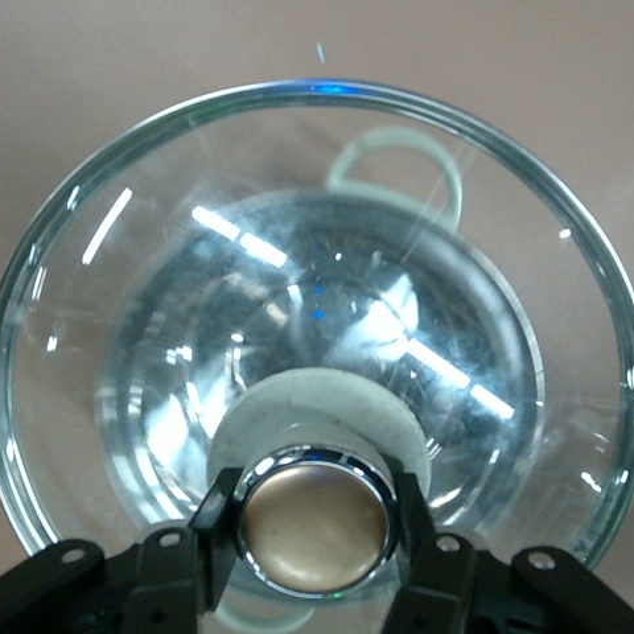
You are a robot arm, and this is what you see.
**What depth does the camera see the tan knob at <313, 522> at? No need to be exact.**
13 cm

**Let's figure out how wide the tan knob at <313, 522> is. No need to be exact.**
4 cm

